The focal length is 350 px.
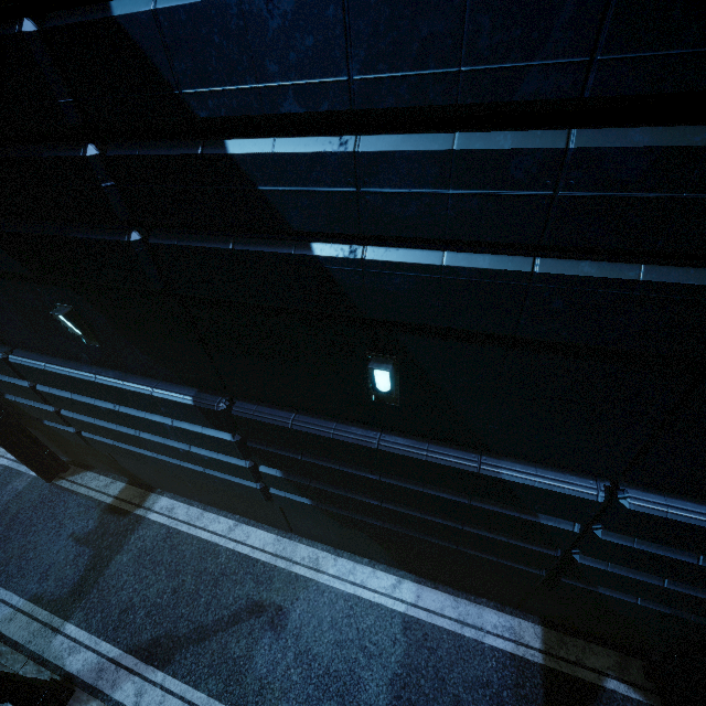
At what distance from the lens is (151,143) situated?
3406 millimetres

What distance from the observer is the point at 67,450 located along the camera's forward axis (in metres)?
12.2

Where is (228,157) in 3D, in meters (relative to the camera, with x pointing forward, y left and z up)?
(3.16, 1.11, 1.76)

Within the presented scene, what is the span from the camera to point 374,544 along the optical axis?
28.6ft

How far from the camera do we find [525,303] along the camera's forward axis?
3.17 metres

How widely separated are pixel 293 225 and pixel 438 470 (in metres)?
4.03

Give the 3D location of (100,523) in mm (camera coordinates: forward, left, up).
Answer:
(11039, 7883, -5330)

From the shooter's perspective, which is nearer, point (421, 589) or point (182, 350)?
point (182, 350)

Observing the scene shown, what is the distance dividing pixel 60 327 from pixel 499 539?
8.90 meters

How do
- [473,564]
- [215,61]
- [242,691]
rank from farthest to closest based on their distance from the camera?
[242,691] → [473,564] → [215,61]

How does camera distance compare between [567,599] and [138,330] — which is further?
[567,599]

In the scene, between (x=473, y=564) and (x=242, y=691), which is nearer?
(x=473, y=564)

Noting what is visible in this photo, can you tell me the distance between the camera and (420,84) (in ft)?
7.84

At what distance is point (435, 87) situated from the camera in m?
2.38

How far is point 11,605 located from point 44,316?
28.8 feet

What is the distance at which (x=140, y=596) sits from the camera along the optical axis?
9430 millimetres

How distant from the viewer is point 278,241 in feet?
12.1

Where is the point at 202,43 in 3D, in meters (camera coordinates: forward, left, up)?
(2.65, 1.13, 2.32)

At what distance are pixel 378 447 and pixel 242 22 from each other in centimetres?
497

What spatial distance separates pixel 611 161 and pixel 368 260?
1919 millimetres

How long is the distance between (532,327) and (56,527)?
14587mm

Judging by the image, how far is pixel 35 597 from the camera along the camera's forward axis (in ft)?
31.6

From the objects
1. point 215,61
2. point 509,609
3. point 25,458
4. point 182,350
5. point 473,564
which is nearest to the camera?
point 215,61
